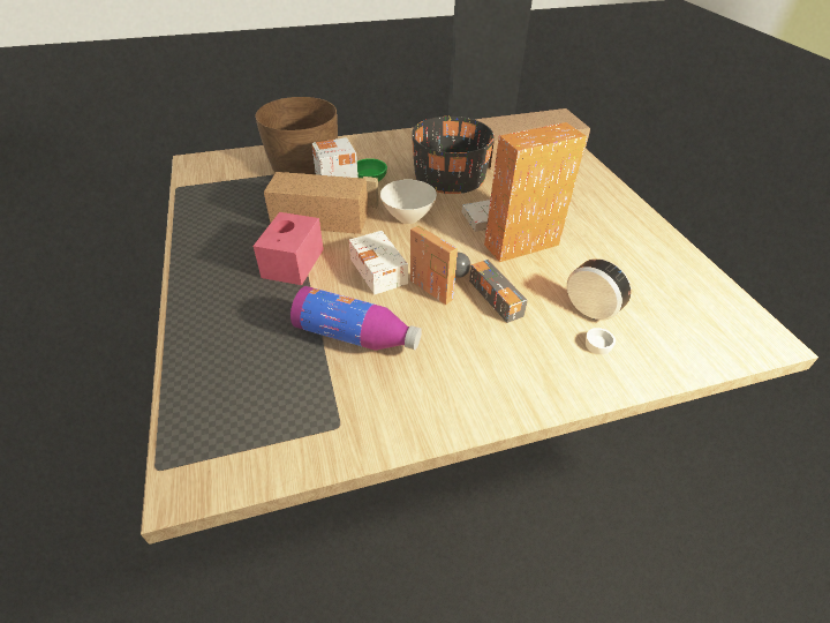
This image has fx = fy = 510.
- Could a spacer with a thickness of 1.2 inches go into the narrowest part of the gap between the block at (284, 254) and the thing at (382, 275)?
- yes
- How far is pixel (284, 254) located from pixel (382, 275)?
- approx. 5.8 inches
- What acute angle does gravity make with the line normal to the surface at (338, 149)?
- approx. 1 deg
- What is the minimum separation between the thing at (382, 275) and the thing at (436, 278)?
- approx. 0.2 inches
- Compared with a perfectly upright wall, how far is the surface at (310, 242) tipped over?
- approx. 1 deg
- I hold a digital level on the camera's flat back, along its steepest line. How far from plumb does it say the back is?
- approx. 44 deg
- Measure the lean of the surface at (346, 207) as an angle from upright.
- approx. 0 deg
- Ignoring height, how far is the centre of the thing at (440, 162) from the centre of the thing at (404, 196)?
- approx. 6.9 inches
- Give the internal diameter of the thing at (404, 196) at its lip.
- approx. 3.8 inches
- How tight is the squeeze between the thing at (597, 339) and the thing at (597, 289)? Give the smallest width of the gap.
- approx. 0.8 inches
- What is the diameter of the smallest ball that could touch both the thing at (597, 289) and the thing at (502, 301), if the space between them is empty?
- approx. 2.7 inches
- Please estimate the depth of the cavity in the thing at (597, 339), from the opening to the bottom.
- approx. 0.5 inches
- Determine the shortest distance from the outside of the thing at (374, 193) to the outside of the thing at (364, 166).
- approx. 2.3 inches
